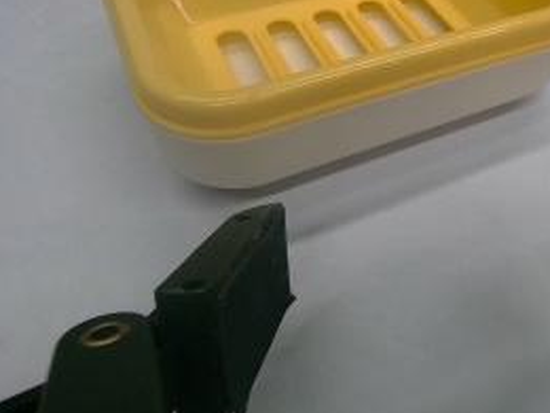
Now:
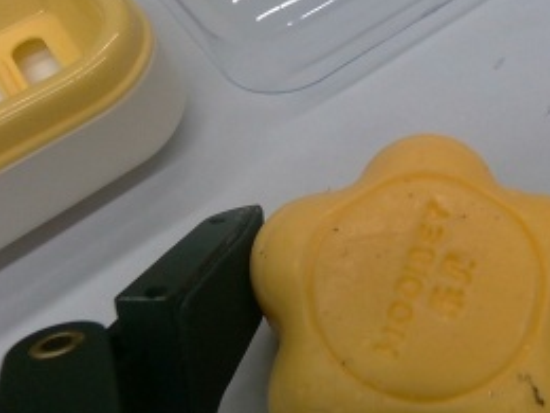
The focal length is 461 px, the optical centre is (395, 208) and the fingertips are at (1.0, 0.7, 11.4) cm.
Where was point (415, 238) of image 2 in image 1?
out of view
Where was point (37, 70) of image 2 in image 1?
[415, 16]
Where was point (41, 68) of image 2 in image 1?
[417, 15]
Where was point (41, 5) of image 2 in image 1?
out of view
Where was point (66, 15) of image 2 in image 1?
out of view
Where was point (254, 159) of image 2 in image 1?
out of view
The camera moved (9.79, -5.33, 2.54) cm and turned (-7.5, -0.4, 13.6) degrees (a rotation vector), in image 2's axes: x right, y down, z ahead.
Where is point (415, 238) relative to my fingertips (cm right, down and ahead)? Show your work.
Same point in image 1: out of view, so can't triangulate
Depth ≈ 7.6 cm
Right of the camera = (x - centre x) * depth / focal length = (415 - 395) * 7.6 / 461 = 0.3 cm
Down from the camera = (y - centre y) * depth / focal length = (238 - 208) * 7.6 / 461 = 0.5 cm
Offset = (right, down, depth) - fingertips = (0.3, 0.5, 7.6) - (1.0, 0.7, 11.4) = (-0.7, -0.2, -3.8) cm
Would the fingertips close on that exact spot? maybe
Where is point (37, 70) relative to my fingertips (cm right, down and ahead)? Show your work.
Same point in image 1: (415, 16)
Lens distortion: small
With the camera's turn undone = (415, 16) rotated by (7.5, 0.4, -13.6) degrees = (363, -58)
Shift in x = 363 - 37 = 326 px
Pixels from centre = 363 - 395 = -32 px
Depth = (focal length * move right - pixels from centre * move ahead) / shift = (461 * 9.79 - (-32) * 2.54) / 326 = (4513.19 - (-81.28)) / 326 = 4594.47 / 326 = 14.1 cm
Right of the camera ≈ -11.1 cm
Down from the camera ≈ -4.2 cm
Offset = (right, down, depth) - fingertips = (-11.1, -4.2, 14.1) - (1.0, 0.7, 11.4) = (-12.1, -4.9, 2.7) cm
Would the fingertips close on that exact spot? no
